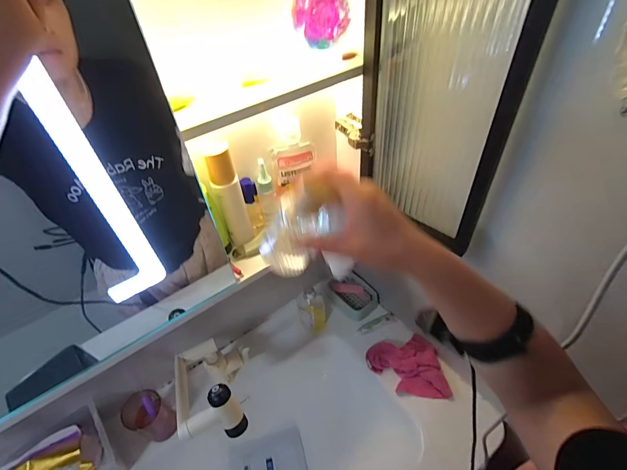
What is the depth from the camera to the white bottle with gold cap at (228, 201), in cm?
50.4
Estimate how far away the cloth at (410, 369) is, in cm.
72.7
